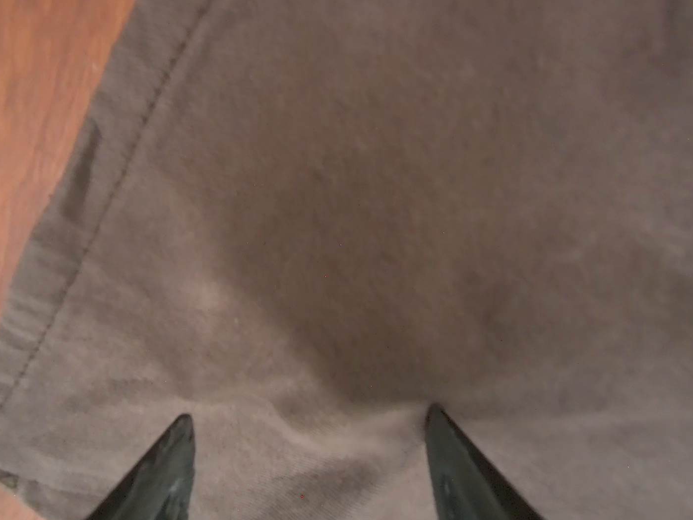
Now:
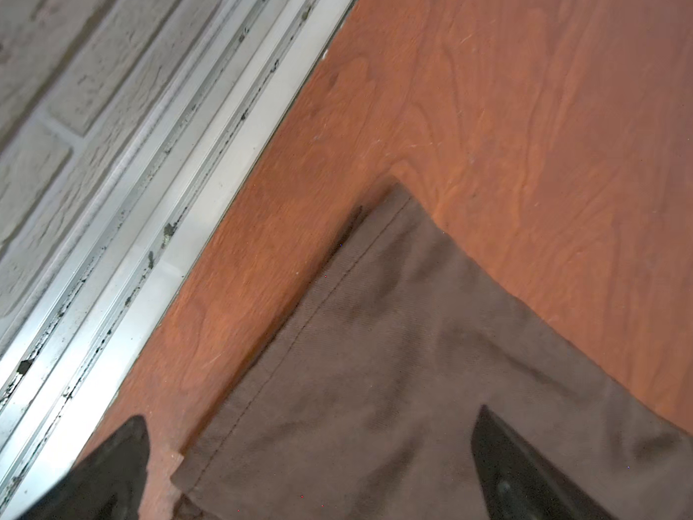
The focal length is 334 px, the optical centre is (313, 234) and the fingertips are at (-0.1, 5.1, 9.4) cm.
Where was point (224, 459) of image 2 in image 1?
[19, 417]
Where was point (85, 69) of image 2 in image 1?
out of view
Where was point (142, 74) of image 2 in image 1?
out of view
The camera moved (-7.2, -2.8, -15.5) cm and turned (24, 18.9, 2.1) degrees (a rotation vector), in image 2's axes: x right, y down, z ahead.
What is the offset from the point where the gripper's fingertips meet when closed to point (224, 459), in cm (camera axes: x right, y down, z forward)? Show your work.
Same point in image 1: (19, 417)
Lens distortion: small
Corrected for the turn = (19, 417) rotated by (-24, -18.9, -2.1) degrees = (-686, 1042)
Shift in x = -686 - 224 = -910 px
Pixels from centre = -686 - 313 = -999 px
Depth = (focal length * move right - pixels from centre * move ahead) / shift = (334 * (-7.2) - (-999) * (-15.5)) / (-910) = (-2404.8 - 15484.5) / (-910) = -17889.3 / (-910) = 19.7 cm
Right of the camera: about -5.2 cm
Down from the camera: about 12.3 cm
From the fingertips = (right, down, depth) - fingertips = (-5.2, 12.3, 19.7) - (-0.1, 5.1, 9.4) = (-5.1, 7.2, 10.3) cm
Between the fingers? no
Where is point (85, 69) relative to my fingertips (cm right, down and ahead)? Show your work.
Same point in image 1: out of view, so can't triangulate
Depth: about 16.1 cm
Right of the camera: about -11.0 cm
Down from the camera: about -7.5 cm
From the fingertips = (right, down, depth) - fingertips = (-11.0, -7.5, 16.1) - (-0.1, 5.1, 9.4) = (-10.9, -12.6, 6.7) cm
Between the fingers? no
